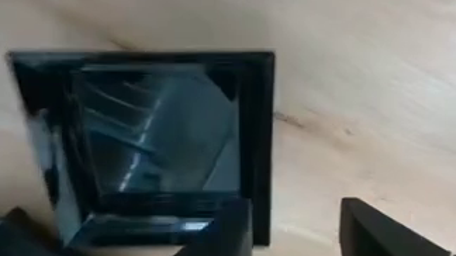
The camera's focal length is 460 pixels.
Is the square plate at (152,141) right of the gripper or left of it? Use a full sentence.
The side of the gripper that the square plate at (152,141) is on is the left.
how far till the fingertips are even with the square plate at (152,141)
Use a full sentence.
In the gripper's forward direction, the gap from the tips to the square plate at (152,141) measures 26 mm.
